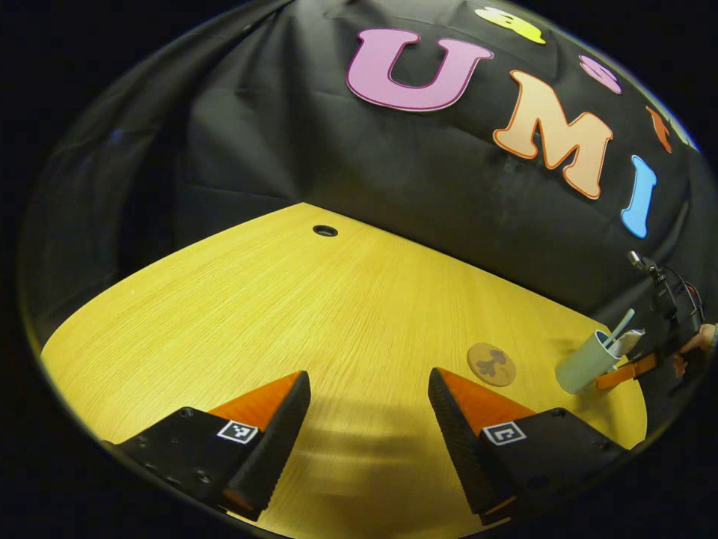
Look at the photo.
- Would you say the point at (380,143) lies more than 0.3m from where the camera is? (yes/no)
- Yes
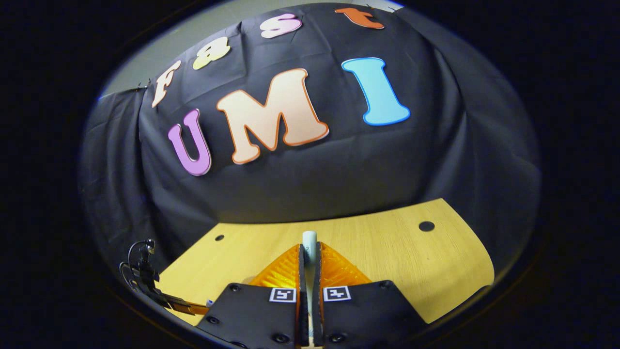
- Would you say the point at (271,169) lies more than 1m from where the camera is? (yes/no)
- No
